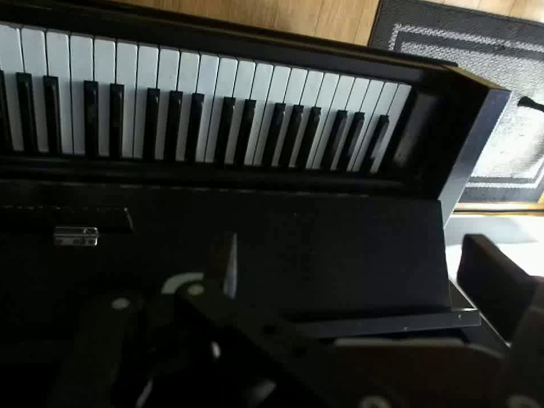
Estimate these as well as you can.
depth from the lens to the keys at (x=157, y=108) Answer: Roughly 51.8 centimetres from the viewpoint.
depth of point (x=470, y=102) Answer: Roughly 60.2 centimetres from the viewpoint.
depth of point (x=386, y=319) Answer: Roughly 53.7 centimetres from the viewpoint.
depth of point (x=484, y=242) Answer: Roughly 14.7 centimetres from the viewpoint.
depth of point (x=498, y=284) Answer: Roughly 13.3 centimetres from the viewpoint.
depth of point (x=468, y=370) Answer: Roughly 8.8 centimetres from the viewpoint.
